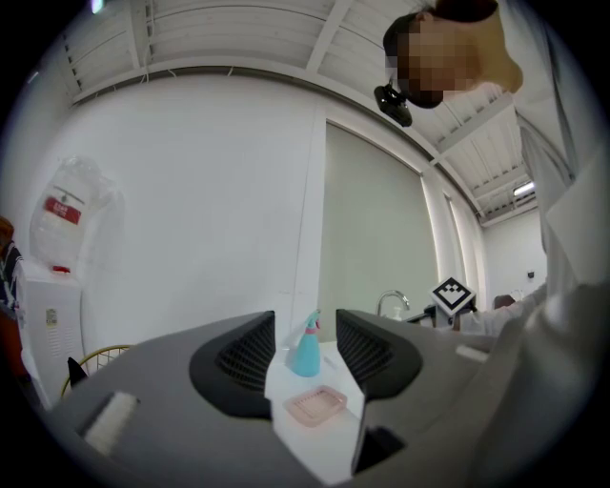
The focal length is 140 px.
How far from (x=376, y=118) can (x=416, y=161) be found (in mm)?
730

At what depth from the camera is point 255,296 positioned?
46.3cm

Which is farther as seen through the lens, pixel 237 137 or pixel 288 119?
pixel 288 119

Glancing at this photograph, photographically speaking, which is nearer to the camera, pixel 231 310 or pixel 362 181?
pixel 231 310

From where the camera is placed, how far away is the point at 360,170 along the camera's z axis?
1102mm

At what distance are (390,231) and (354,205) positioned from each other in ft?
1.227

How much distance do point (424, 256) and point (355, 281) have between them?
0.923m

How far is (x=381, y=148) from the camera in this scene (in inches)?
53.07

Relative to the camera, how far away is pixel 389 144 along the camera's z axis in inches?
51.20

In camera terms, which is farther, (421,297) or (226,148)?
(421,297)

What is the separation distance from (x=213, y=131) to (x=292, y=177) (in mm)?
532

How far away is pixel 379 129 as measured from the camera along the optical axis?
3.834 ft

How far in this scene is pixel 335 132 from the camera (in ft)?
3.757

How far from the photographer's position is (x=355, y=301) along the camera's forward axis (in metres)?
0.764

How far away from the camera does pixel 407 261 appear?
1.026 meters

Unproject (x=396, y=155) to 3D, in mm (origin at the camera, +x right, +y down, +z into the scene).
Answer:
(1085, -1045, 1412)

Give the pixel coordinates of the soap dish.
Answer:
(316, 406)

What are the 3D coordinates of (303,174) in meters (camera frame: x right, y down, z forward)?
(-0.016, -0.339, 0.682)
